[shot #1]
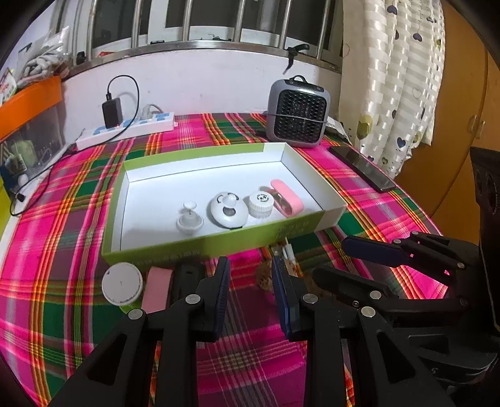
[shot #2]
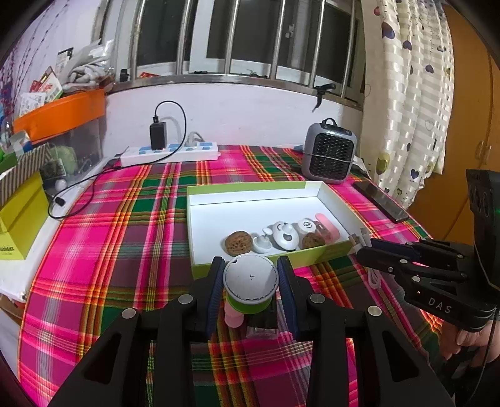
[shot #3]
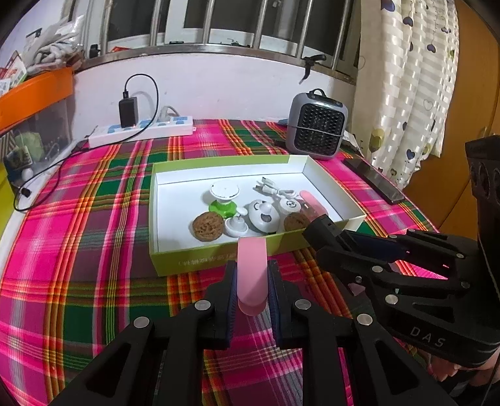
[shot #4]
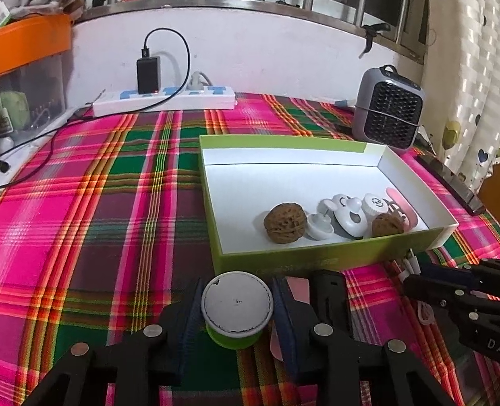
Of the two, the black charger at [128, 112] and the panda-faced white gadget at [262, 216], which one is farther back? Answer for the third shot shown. black charger
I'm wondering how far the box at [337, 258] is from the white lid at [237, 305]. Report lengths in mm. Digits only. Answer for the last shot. 81
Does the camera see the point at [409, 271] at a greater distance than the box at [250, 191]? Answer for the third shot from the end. No.
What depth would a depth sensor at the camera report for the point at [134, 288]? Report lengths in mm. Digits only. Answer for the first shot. 107
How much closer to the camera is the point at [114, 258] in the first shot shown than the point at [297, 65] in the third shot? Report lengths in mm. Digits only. 376
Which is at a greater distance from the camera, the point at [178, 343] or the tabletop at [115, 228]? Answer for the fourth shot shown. tabletop at [115, 228]
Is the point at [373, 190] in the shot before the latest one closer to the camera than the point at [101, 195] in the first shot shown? No.
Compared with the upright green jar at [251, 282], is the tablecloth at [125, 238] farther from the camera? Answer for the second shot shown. Yes.
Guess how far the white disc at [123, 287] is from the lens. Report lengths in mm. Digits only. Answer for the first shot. 105
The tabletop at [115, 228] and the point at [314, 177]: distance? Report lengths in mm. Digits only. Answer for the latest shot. 204
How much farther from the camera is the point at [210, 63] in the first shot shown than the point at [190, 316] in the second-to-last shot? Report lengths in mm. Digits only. 325
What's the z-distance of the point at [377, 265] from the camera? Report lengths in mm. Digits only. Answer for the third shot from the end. 137
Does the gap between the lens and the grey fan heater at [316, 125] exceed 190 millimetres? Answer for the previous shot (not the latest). Yes.
